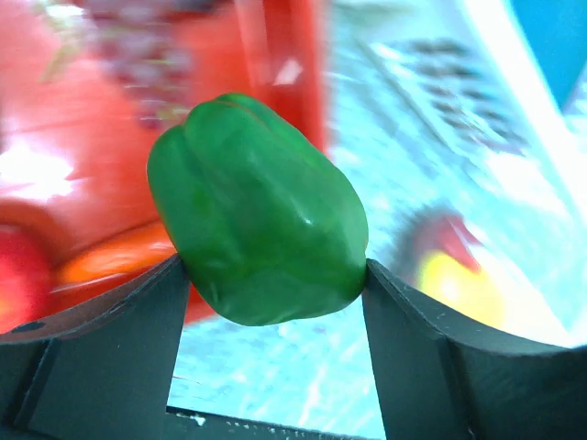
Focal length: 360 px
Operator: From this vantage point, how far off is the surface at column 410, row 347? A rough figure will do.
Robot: Close to 3 in.
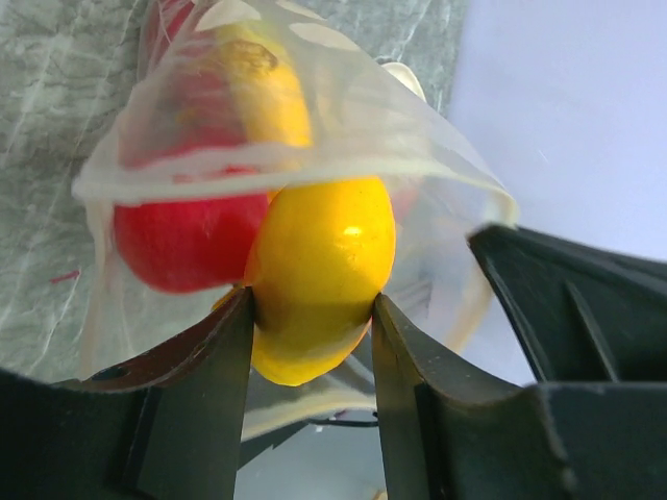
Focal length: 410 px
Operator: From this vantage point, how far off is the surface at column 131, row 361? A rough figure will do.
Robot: Close to 3 in.
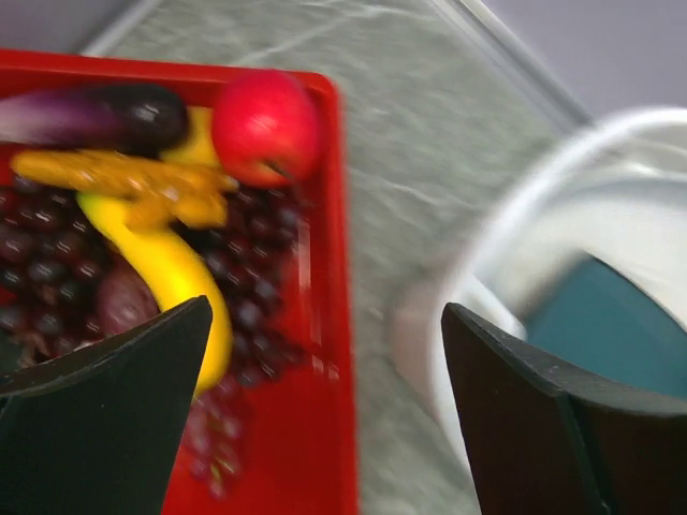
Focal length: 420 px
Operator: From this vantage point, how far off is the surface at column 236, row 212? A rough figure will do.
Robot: Close to 12 in.
